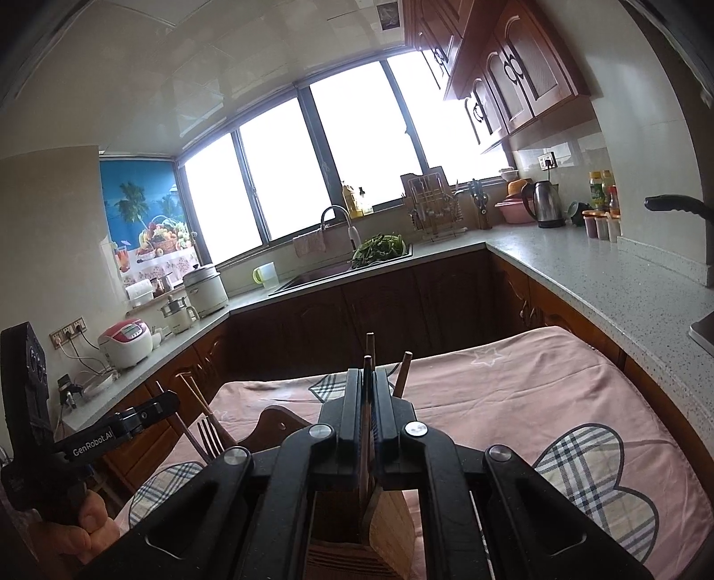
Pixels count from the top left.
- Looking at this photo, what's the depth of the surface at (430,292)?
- 1.253m
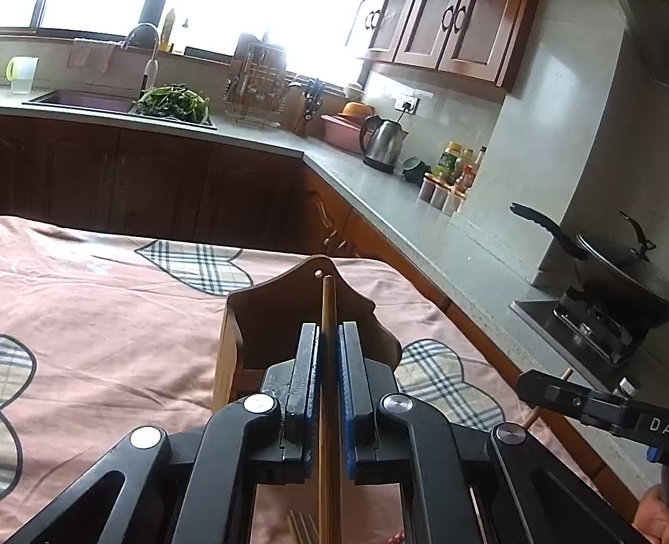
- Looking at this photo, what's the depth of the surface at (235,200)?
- 1.398m
